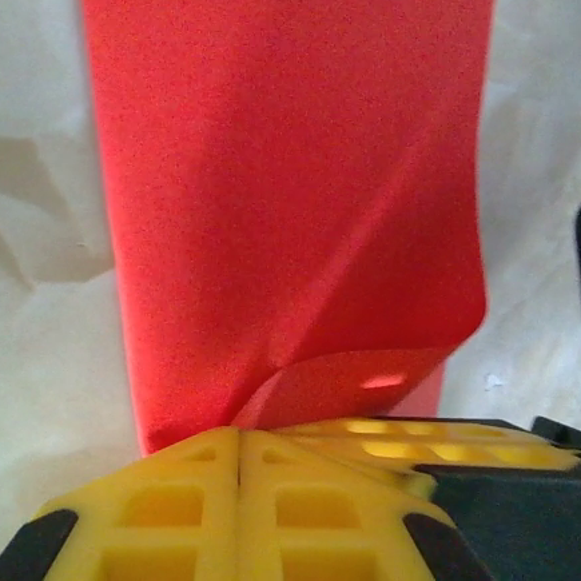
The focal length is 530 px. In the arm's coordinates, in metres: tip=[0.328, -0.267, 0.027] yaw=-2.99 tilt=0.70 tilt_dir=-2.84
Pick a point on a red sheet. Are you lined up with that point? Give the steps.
Red sheet: at (287, 87)
Spot straight below the gripper: (206, 428)
Error right in the picture ≈ 0.018 m
Error up in the picture ≈ 0.062 m
Picture right, in the arm's axes = (cos(yaw), sin(yaw)) = (cos(-2.99), sin(-2.99)) = (-0.989, -0.151)
Picture up, in the arm's axes = (-sin(yaw), cos(yaw)) = (0.151, -0.989)
Move = error right × picture right + error up × picture up = 0.018 × (-0.989, -0.151) + 0.062 × (0.151, -0.989) = (-0.008, -0.064) m
New position = tip + move = (0.328, -0.267) + (-0.008, -0.064) = (0.320, -0.331) m
Length of the move = √((-0.008)² + (-0.064)²) = 0.064 m
Lined up (within 0.02 m)? 0.064 ≥ 0.02, so no
